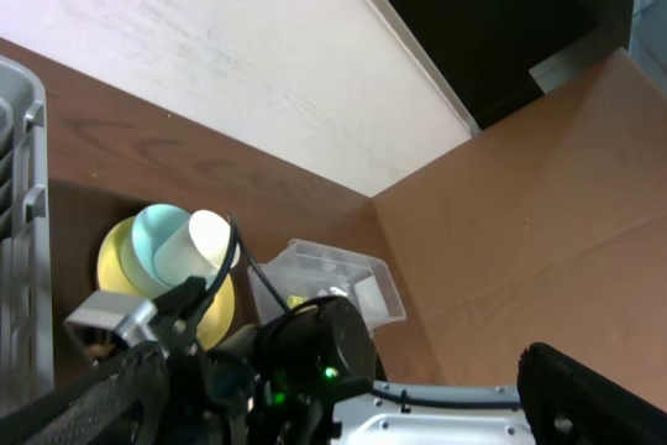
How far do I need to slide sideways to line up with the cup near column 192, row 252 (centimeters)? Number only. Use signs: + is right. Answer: -16.5
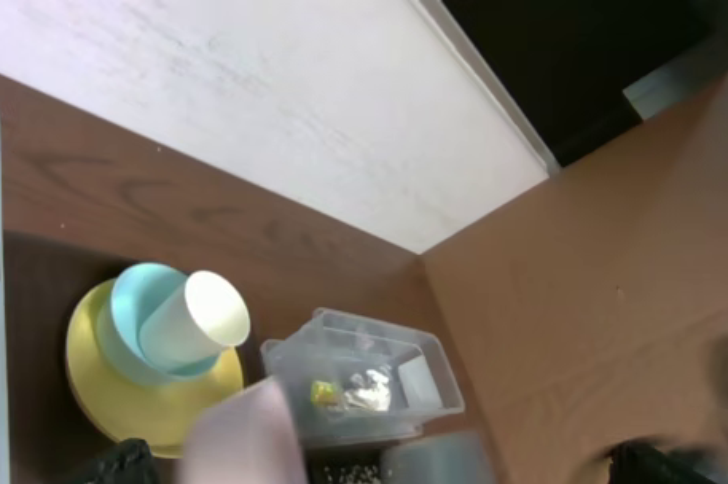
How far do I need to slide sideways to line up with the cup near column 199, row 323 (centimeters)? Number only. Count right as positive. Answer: -15.5
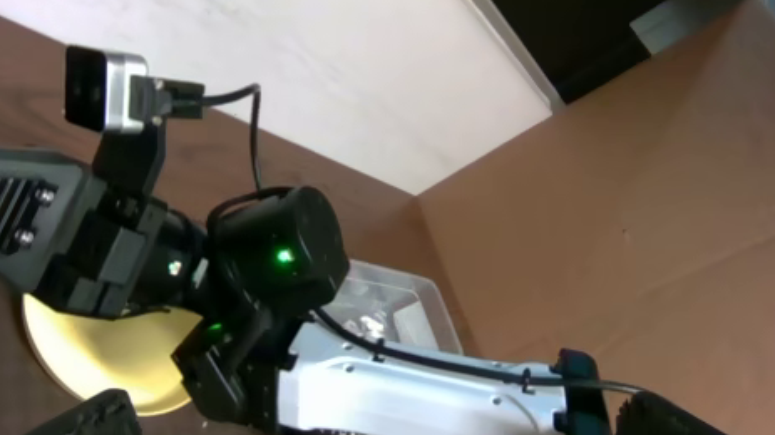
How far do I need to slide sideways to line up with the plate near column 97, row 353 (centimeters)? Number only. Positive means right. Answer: -22.7
